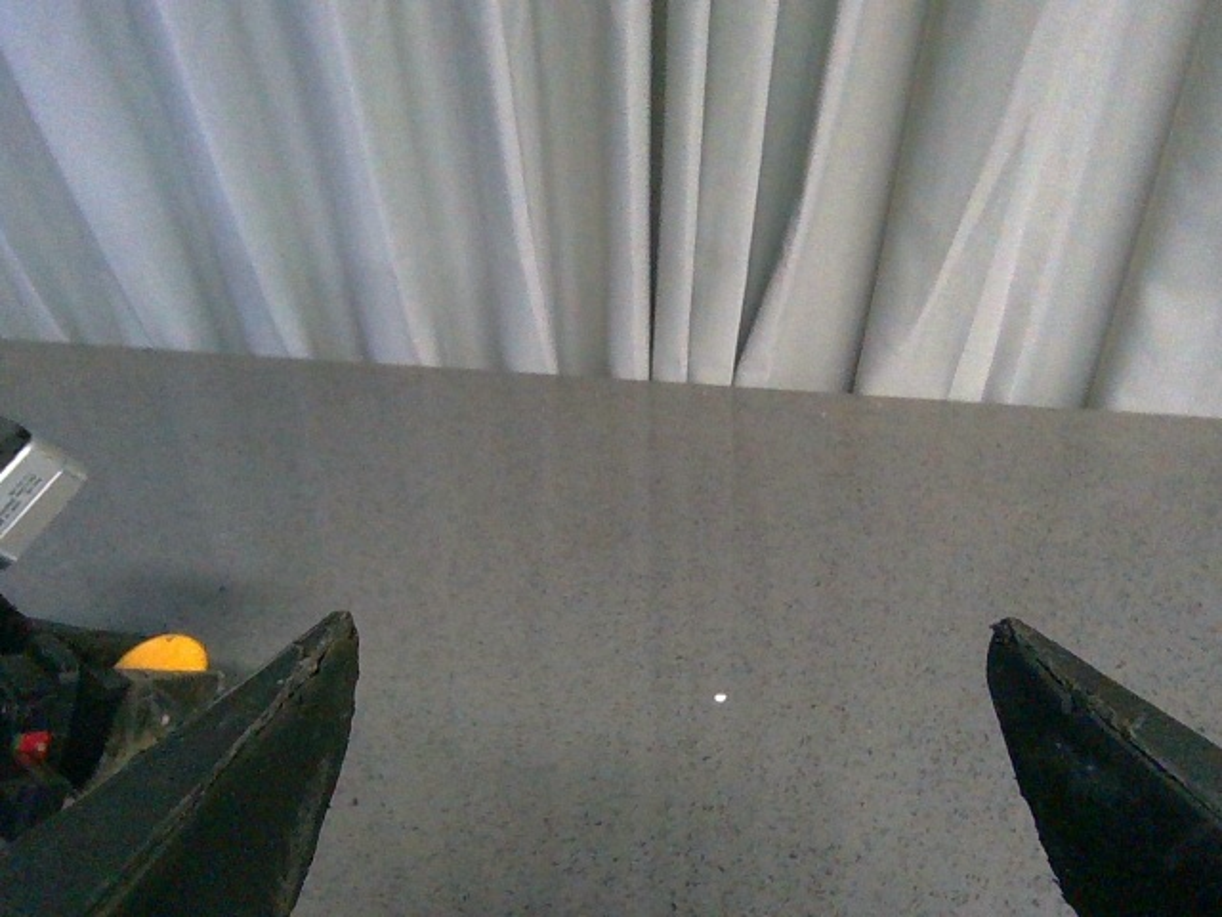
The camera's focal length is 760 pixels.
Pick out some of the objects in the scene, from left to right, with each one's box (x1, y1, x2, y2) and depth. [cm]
white curtain: [0, 0, 1222, 415]; 52.5 cm
orange round object: [115, 634, 208, 672]; 32.5 cm

